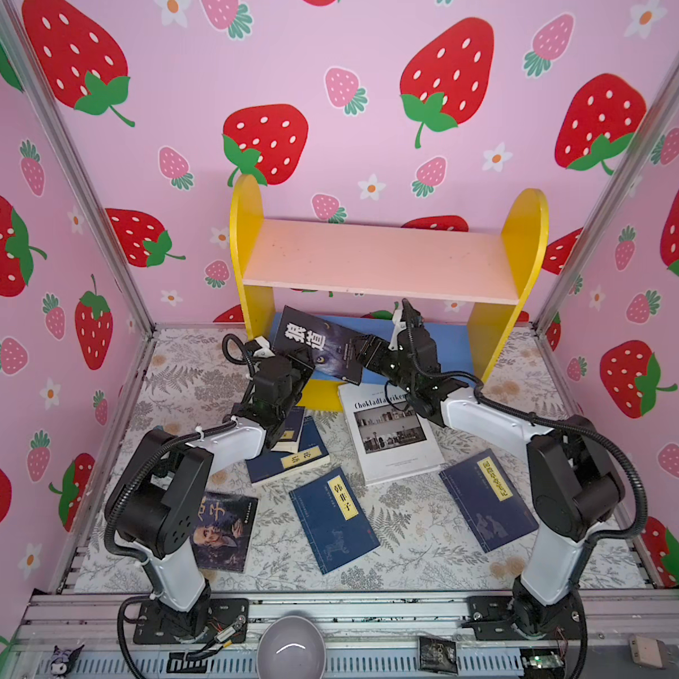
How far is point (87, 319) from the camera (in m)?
0.974
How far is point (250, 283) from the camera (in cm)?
75.3
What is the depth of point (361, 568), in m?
0.817
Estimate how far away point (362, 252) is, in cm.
80.4
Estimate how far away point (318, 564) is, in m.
0.816
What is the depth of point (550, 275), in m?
1.139
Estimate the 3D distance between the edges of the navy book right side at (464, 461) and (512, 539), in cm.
18.1
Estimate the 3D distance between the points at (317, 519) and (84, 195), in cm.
87.8
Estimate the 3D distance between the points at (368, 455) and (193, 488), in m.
0.514
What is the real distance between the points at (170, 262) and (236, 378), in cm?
35.9
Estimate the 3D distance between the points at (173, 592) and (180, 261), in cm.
80.5
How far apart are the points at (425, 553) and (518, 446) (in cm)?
39.4
